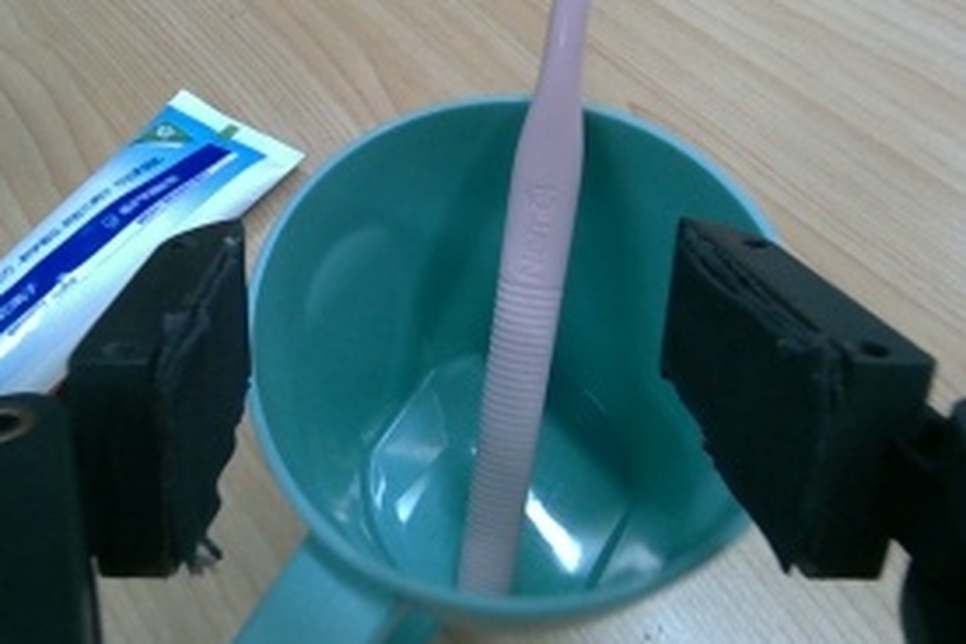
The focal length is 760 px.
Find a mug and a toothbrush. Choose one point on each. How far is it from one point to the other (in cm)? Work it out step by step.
Mug: at (376, 267), depth ≈ 16.4 cm
Toothbrush: at (484, 561), depth ≈ 15.2 cm
Offset across the image ≈ 6.3 cm
Depth offset = 16.4 − 15.2 = 1.2 cm
Distance = √(offset across the image² + depth offset²) = √(6.3² + 1.2²) = 6.4 cm
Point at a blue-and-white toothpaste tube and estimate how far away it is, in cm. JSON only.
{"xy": [187, 176], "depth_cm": 24.8}
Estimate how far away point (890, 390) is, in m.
0.068
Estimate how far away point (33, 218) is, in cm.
26.6
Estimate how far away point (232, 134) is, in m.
0.267
